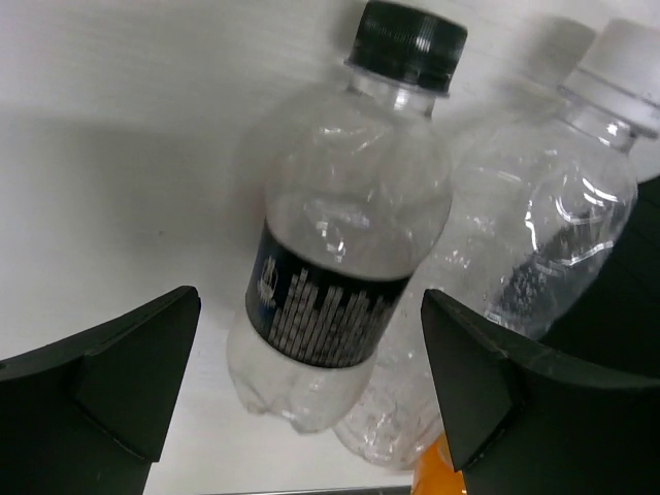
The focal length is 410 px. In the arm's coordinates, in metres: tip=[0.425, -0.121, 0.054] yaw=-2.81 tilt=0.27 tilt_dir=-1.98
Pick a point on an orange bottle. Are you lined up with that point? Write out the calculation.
Orange bottle: pixel (436, 479)
Spot straight below the gripper: (307, 296)
Gap right in the image ≈ 0.096 m
Gap up in the image ≈ -0.229 m
Image right, in the arm's axes = (cos(yaw), sin(yaw)) = (cos(-2.81), sin(-2.81)) = (-0.946, -0.326)
Image up, in the arm's axes = (-sin(yaw), cos(yaw)) = (0.326, -0.946)
Move = gap right · image right + gap up · image up = 0.096 · (-0.946, -0.326) + (-0.229) · (0.326, -0.946) = (-0.165, 0.185) m
New position = tip + move = (0.425, -0.121) + (-0.165, 0.185) = (0.260, 0.064) m
Length of the move = √((-0.165)² + 0.185²) = 0.248 m
Lined up (within 0.02 m)? 0.248 ≥ 0.02, so no
